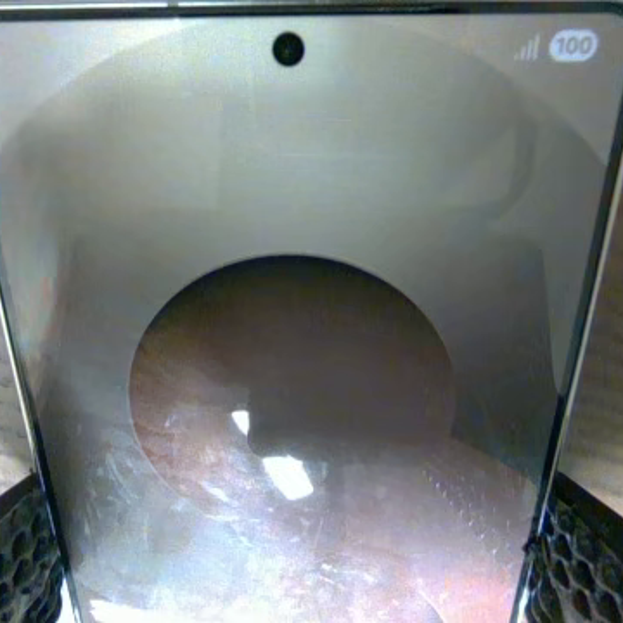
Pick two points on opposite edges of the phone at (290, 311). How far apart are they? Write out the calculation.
True size ≈ 8.4 cm
Edge pixels: (0, 311), (590, 311)
Apparent size = 590 − 0 = 590 px
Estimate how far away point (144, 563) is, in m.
0.095
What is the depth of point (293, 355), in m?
0.080
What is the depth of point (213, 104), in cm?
6.7
